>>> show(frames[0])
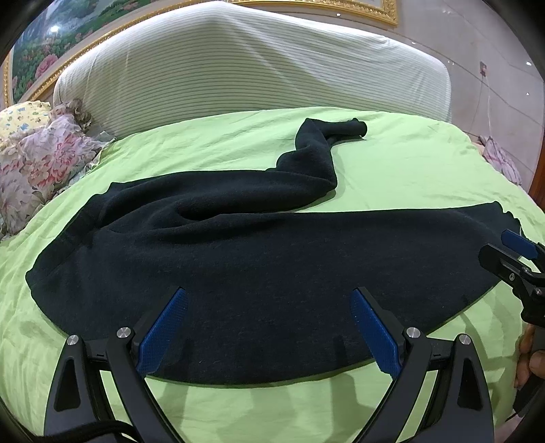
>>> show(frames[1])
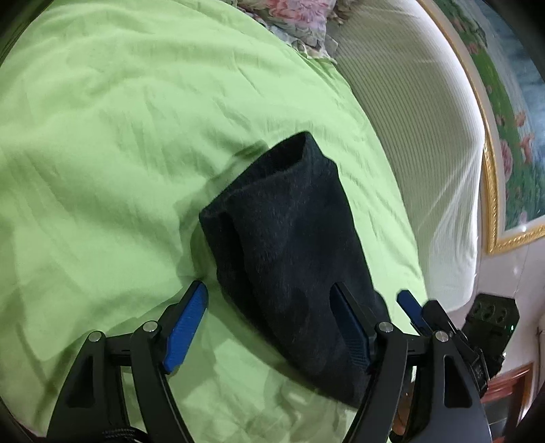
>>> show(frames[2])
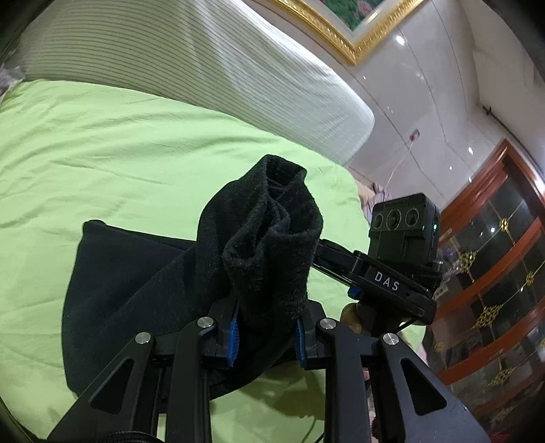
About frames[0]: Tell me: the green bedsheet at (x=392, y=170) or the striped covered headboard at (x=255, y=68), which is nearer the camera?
green bedsheet
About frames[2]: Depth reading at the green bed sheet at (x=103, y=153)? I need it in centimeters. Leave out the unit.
27.3
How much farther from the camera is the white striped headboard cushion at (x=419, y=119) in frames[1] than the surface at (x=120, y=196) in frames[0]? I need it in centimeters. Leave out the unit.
15.6
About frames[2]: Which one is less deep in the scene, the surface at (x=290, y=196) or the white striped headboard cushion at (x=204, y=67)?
surface at (x=290, y=196)
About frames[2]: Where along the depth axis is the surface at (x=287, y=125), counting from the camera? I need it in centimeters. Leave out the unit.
69.2
